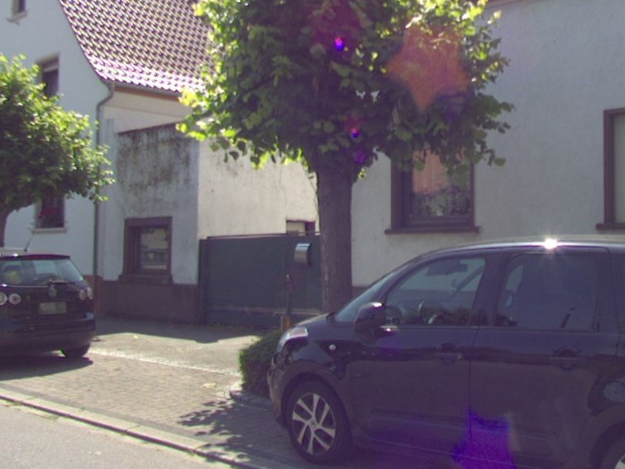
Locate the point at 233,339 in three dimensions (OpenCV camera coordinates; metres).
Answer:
(-1.31, 1.73, 13.73)

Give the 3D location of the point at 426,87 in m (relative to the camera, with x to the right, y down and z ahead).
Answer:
(1.17, -1.45, 8.04)

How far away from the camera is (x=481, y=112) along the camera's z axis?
8.37 meters

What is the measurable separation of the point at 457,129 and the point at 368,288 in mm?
2994

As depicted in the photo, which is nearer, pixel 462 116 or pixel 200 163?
pixel 462 116

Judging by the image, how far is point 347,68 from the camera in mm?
7832

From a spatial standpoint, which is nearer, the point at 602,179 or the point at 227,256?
the point at 602,179

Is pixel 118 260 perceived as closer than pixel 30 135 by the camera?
No

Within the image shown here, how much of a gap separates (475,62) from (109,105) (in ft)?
39.7

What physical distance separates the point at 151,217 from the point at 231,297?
301 centimetres

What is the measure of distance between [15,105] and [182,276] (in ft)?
14.6

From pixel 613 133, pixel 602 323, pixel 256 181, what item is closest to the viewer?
pixel 602 323

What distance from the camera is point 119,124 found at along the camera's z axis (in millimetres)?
18556

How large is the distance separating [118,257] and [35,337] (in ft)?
25.1

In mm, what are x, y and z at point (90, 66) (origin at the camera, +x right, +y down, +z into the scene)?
(-5177, -3822, 19064)

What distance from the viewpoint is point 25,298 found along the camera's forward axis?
34.3 ft

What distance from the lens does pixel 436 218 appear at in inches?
472

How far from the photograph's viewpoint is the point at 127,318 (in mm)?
17545

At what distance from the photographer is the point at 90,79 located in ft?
62.5

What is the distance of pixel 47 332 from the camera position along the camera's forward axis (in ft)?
34.9

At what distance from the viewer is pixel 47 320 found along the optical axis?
10.7 meters

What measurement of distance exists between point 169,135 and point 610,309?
13.6m

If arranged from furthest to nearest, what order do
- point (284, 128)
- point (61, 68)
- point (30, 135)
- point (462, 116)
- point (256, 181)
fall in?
point (61, 68) → point (256, 181) → point (30, 135) → point (284, 128) → point (462, 116)
